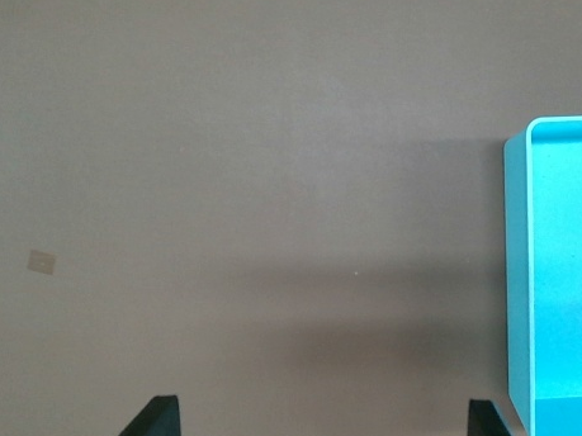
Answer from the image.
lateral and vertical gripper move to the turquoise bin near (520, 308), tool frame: 174 mm to the right / 53 mm down
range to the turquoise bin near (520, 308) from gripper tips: 368 mm
